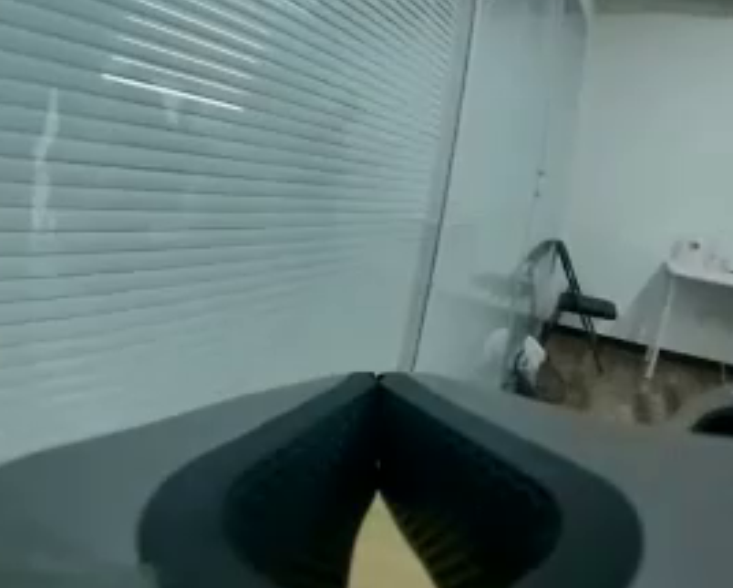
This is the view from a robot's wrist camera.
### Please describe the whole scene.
The view looks past a dark gripper into a room with pale walls, with a large panel of horizontal blinds filling the left side. On the right, a dark chair stands near a white table with a few small items on it. The floor there is brownish, and the picture has a cool, bluish-green tint.

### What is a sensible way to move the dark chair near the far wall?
Grip it firmly by its frame and lift it clear of the floor, keeping it away from the glass beside it.

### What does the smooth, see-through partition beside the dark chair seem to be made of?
Glass or clear plastic

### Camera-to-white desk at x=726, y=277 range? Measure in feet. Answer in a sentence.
I'd say 8.3 feet.

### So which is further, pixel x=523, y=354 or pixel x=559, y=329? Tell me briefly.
pixel x=559, y=329

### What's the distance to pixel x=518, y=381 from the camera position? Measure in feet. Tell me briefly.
Looks like 7.7 feet.

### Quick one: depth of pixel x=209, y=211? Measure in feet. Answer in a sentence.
It's about 1.7 feet away.

